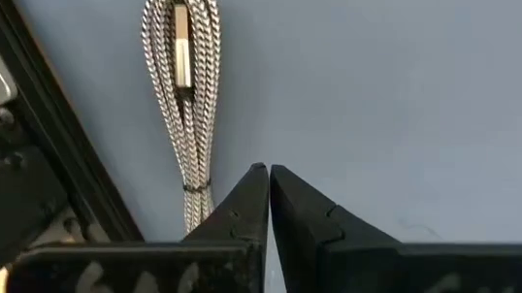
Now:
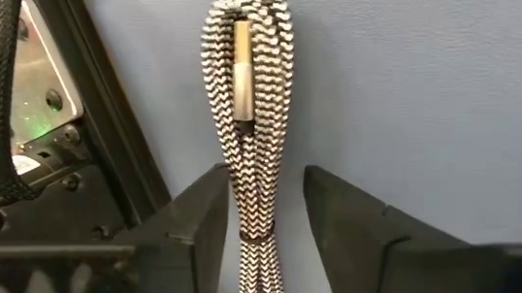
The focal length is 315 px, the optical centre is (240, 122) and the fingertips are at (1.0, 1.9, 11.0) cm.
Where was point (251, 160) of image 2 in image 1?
[191, 120]
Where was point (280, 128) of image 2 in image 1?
[214, 92]
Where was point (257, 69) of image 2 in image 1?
[196, 43]
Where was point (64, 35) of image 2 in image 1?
out of view
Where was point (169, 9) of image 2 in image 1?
out of view
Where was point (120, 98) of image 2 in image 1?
[51, 81]
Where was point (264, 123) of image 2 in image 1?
[202, 88]
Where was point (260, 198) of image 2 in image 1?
[200, 152]
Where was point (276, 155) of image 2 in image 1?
[212, 114]
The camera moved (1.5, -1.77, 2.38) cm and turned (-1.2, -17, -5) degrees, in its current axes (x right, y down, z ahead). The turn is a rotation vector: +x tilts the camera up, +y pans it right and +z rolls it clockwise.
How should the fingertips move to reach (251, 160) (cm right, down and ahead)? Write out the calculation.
Same point in image 1: (191, 120)
Lens distortion: small
Without the rotation = (191, 120) rotated by (1.2, 17, 5) degrees = (286, 113)
Shift in y = 113 - 160 = -47 px
Pixels from centre = 113 - 122 = -9 px
Depth = (focal length * move down - pixels from centre * move ahead) / shift = (315 * (-1.77) - (-9) * 2.38) / (-47) = (-557.55 - (-21.42)) / (-47) = -536.13 / (-47) = 11.4 cm
Right of the camera = (x - centre x) * depth / focal length = (251 - 240) * 11.4 / 315 = 0.4 cm
Down from the camera = (y - centre y) * depth / focal length = (160 - 122) * 11.4 / 315 = 1.4 cm
Offset = (right, down, depth) - fingertips = (0.4, 1.4, 11.4) - (1.0, 1.9, 11.0) = (-0.6, -0.5, 0.4) cm
Would closing now pinch that exact spot? maybe
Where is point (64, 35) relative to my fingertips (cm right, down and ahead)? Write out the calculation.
Same point in image 1: out of view, so can't triangulate
Depth ~ 13.4 cm
Right of the camera = (x - centre x) * depth / focal length = (64 - 240) * 13.4 / 315 = -7.5 cm
Down from the camera = (y - centre y) * depth / focal length = (35 - 122) * 13.4 / 315 = -3.7 cm
Offset = (right, down, depth) - fingertips = (-7.5, -3.7, 13.4) - (1.0, 1.9, 11.0) = (-8.5, -5.6, 2.4) cm
Would closing now pinch that exact spot? no
